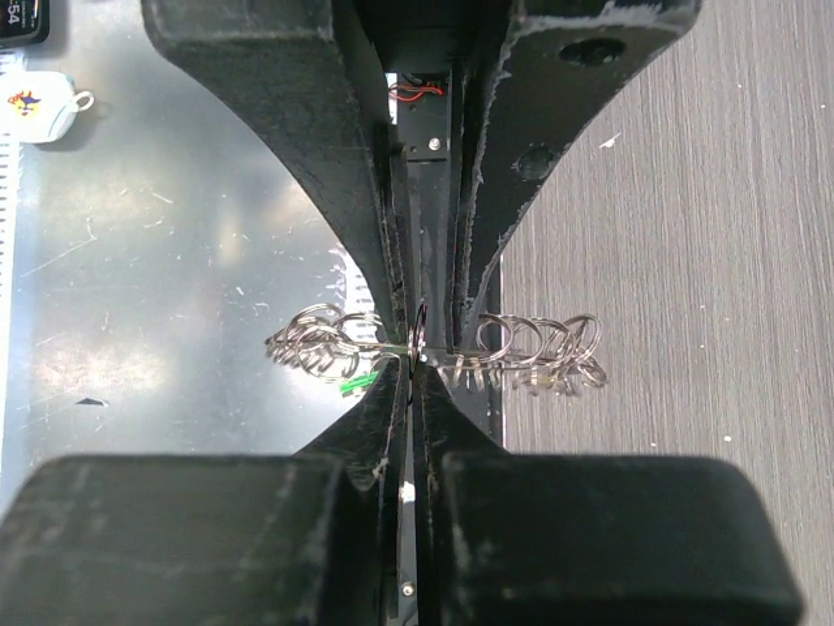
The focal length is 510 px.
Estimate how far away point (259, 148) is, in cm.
48.1
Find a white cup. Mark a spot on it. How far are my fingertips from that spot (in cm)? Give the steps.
Where the fingertips would meet: at (409, 374), depth ≈ 14.9 cm
White cup: at (42, 103), depth ≈ 47.1 cm
Forward = object depth - fingertip depth = 47.1 - 14.9 = 32.2 cm
Right of the fingertips ≈ -34.9 cm
Down from the fingertips ≈ -21.3 cm
Distance = sqrt(forward^2 + right^2 + down^2) = sqrt(32.2^2 + (-34.9)^2 + (-21.3)^2) = 52.0 cm
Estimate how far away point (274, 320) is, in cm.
46.7
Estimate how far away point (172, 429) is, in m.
0.46
